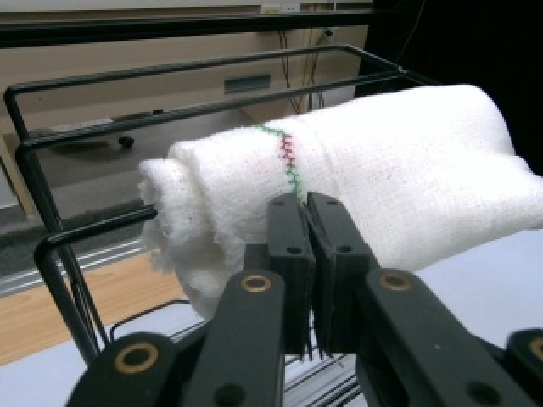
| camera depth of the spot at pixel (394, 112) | 126mm |
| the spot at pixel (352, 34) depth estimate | 1584mm |
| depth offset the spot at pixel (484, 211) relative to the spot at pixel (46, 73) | -1003mm |
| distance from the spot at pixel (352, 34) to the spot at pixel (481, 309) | 1442mm |
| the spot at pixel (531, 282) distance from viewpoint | 462mm |
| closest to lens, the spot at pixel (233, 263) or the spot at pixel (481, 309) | The spot at pixel (233, 263) |
